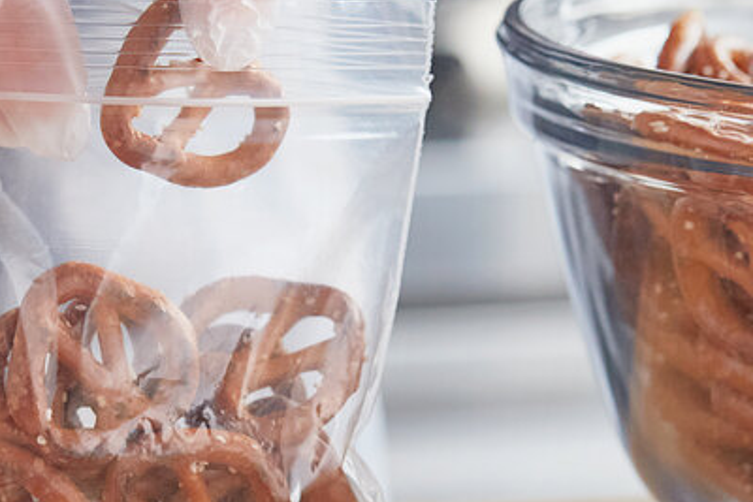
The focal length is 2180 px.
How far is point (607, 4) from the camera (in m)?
0.51
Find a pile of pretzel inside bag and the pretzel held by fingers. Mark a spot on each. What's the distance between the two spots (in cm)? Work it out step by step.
Pile of pretzel inside bag: pixel (153, 454), depth ≈ 40.7 cm
Pretzel held by fingers: pixel (189, 117), depth ≈ 40.7 cm
Difference in the image plane ≈ 6.3 cm
Depth difference = 40.7 − 40.7 = 0.0 cm
Distance = √(difference in the image plane² + depth difference²) = √(6.3² + 0.0²) = 6.3 cm
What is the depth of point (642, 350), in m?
0.45
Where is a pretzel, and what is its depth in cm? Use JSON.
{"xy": [104, 375], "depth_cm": 40.8}
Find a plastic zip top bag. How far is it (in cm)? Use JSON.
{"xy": [155, 313], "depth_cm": 41.0}
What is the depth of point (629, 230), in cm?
43.9
